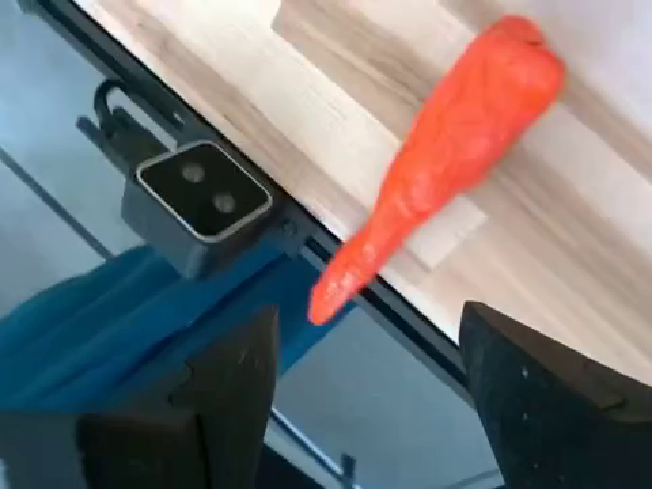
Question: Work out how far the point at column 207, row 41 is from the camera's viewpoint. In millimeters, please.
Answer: 196

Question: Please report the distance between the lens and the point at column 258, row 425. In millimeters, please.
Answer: 86

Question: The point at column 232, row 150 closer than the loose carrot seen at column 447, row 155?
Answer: no

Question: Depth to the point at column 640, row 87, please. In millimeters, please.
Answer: 127

